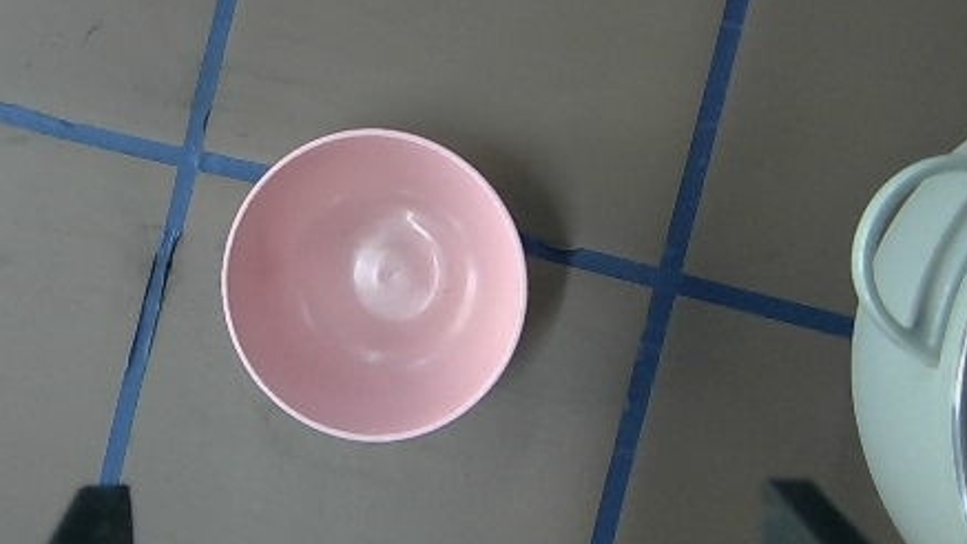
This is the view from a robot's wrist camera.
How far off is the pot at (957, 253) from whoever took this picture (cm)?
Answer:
34.5 centimetres.
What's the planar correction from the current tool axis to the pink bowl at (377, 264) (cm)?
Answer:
Move the gripper 0.4 centimetres left and 3.7 centimetres down.
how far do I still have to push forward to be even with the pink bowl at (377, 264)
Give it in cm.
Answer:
About 32.8 centimetres.
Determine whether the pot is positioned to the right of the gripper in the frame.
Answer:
yes
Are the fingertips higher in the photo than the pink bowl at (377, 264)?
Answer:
No.
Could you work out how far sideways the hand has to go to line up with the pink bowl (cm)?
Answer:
About 0.4 centimetres left, I think.
